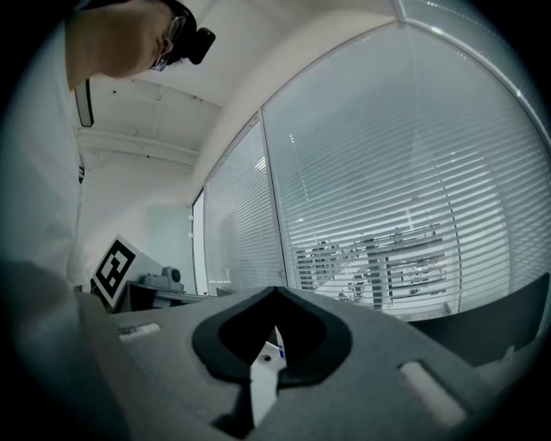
Out of the spot at pixel column 174, row 164 and the spot at pixel column 350, row 251, which is closer in?
spot at pixel column 350, row 251

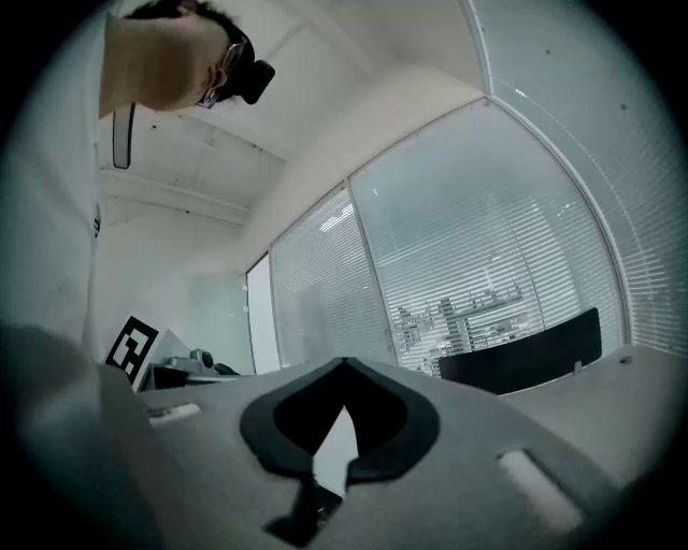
Out of the spot at pixel column 246, row 356 and the spot at pixel column 317, row 141, which is closer in?
spot at pixel column 317, row 141

